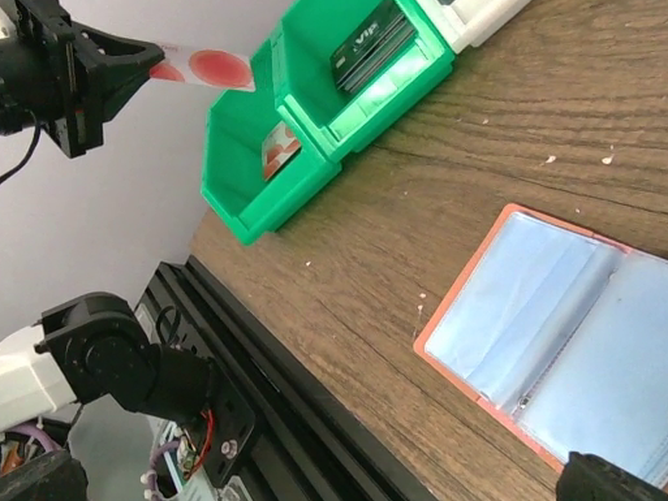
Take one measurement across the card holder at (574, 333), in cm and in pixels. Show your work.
Physical span ~ 10.4 cm
Edges: (550, 462), (631, 249)
Span in the image = sqrt((631 - 550)**2 + (462 - 249)**2) = 228 px
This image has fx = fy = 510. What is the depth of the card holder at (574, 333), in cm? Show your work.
Depth = focal length * physical span / span in the image = 510 * 10.4 / 228 = 23.3 cm
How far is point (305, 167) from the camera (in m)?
0.423
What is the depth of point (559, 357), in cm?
23.7
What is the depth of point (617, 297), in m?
0.227
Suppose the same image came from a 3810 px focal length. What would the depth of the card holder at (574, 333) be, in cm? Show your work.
Depth = focal length * physical span / span in the image = 3810 * 10.4 / 228 = 173.8 cm
